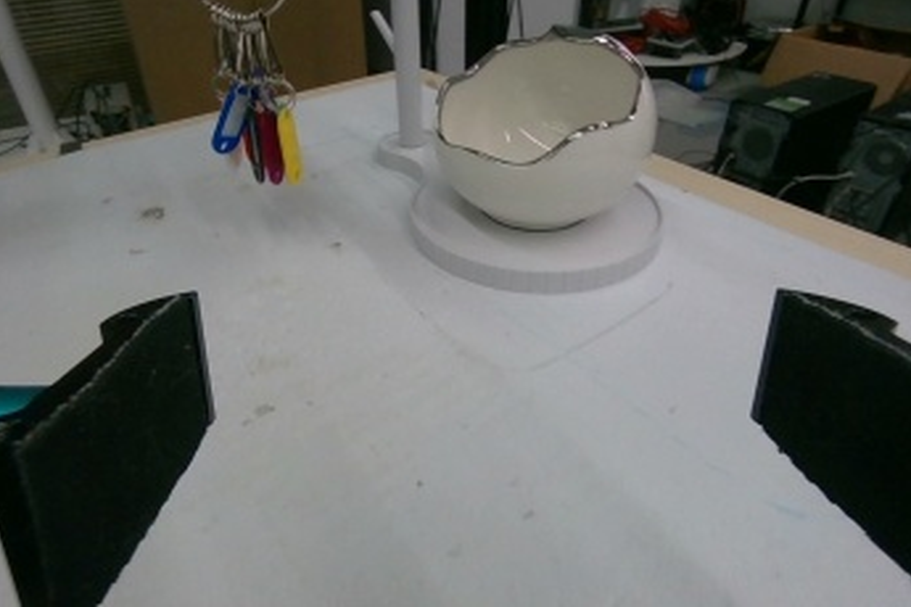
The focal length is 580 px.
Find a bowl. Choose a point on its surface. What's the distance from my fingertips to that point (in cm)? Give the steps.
Where the fingertips would meet: at (464, 323), depth ~ 11.2 cm
Bowl: at (545, 120), depth ~ 39.7 cm
Ahead = object depth - fingertip depth = 39.7 - 11.2 = 28.5 cm
Right of the fingertips ~ 7.9 cm
Down from the fingertips ~ -12.4 cm
Distance = sqrt(ahead**2 + right**2 + down**2) = sqrt(28.5**2 + 7.9**2 + (-12.4)**2) = 32.1 cm
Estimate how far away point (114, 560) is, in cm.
6.5
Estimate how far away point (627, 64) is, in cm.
33.6
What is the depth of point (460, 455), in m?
0.242
